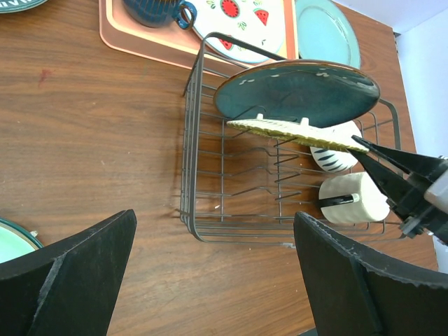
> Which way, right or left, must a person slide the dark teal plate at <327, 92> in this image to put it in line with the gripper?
left
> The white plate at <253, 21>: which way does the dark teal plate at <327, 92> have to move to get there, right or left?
left
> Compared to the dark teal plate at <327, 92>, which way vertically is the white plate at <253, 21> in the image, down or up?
up
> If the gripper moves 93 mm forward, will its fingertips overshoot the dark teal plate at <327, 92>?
no
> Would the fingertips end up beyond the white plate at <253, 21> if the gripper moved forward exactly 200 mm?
no
